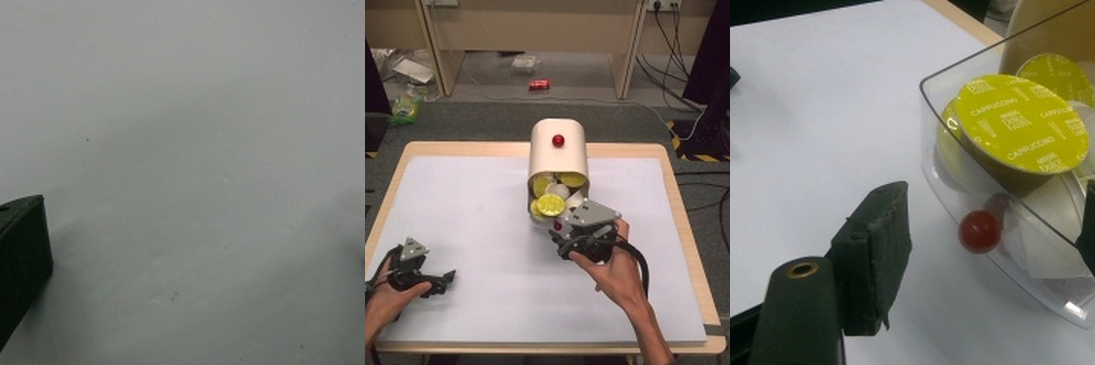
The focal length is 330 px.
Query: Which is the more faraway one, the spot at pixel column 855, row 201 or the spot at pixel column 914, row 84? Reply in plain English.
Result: That would be the spot at pixel column 914, row 84.
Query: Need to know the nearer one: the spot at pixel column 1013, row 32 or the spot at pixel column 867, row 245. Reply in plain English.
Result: The spot at pixel column 867, row 245, it seems.
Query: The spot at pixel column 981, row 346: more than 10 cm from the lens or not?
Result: yes
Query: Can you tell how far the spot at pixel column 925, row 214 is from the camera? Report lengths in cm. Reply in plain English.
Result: I'd estimate 28.2 cm.
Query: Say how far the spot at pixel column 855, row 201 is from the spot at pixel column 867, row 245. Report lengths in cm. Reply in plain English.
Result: Around 21.9 cm, point to point.
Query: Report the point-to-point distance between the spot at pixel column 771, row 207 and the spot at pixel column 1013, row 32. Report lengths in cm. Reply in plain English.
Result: I'd say 21.9 cm.
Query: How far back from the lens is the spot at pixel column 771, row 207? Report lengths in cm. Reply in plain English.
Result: About 27.8 cm from the camera.
